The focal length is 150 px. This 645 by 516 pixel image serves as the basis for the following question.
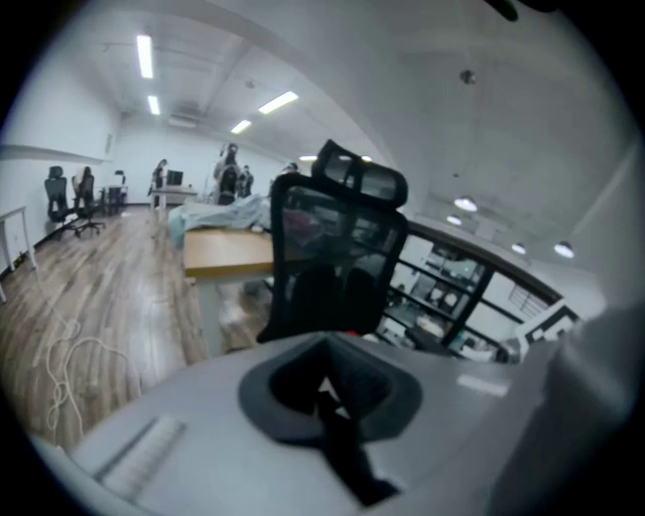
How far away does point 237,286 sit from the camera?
140.7 cm

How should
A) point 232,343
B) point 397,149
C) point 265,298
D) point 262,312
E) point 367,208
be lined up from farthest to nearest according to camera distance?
point 397,149
point 265,298
point 262,312
point 232,343
point 367,208

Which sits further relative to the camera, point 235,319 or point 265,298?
point 265,298

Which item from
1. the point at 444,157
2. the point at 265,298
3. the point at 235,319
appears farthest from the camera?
the point at 444,157

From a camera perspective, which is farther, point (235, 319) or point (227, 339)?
point (235, 319)

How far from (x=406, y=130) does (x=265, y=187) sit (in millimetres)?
4496

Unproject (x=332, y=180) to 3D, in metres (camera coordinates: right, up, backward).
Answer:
(0.024, 0.233, -0.424)

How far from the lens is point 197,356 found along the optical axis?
65.5 cm

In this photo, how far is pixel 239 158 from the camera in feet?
13.689

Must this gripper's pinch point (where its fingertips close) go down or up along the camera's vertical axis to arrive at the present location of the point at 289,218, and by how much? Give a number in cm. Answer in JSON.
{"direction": "up", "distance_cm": 16.5}

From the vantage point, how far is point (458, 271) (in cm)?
420.3

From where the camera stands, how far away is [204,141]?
3.251m

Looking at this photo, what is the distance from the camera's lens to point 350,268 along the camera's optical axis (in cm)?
49.8

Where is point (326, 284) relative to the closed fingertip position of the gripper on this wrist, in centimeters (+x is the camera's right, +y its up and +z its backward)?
(-0.2, -3.0, -36.1)

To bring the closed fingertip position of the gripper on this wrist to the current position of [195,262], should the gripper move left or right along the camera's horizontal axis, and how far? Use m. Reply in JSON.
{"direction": "left", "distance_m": 0.307}

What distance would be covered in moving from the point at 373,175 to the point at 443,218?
591.1cm

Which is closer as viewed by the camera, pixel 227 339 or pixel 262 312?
pixel 227 339

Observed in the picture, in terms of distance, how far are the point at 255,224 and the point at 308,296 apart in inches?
17.91

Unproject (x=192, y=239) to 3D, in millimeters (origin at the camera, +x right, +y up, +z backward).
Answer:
(-421, 61, -395)

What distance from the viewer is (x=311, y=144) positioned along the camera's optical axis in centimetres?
408.1

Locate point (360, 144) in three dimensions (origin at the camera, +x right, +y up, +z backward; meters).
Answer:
(1.017, 3.204, -3.598)

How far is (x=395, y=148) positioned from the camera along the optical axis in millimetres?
2159

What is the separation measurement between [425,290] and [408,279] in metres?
0.697

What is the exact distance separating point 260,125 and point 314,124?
166.0 centimetres

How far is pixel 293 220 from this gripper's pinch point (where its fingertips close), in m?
0.352

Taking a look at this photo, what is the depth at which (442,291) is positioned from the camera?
3.952m

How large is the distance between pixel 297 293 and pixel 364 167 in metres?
0.471
